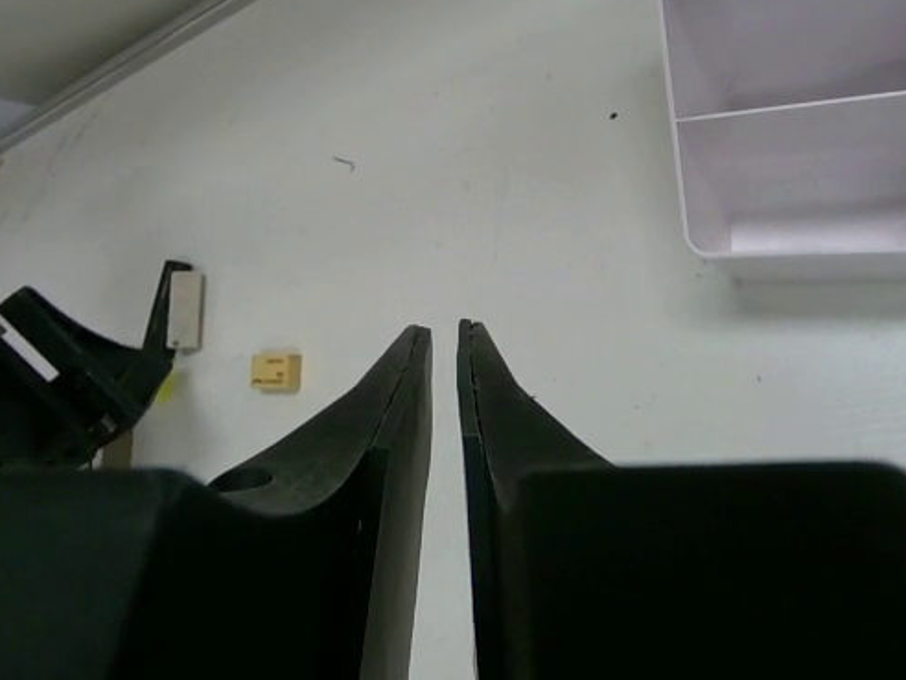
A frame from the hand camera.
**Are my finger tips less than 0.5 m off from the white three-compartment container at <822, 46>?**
Yes

